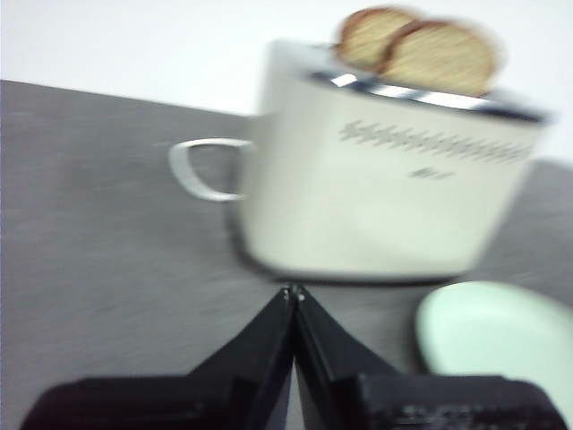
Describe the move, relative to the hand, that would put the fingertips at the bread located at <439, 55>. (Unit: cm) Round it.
11 cm to the right / 8 cm up / 21 cm forward.

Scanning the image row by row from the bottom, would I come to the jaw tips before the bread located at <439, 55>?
Yes.

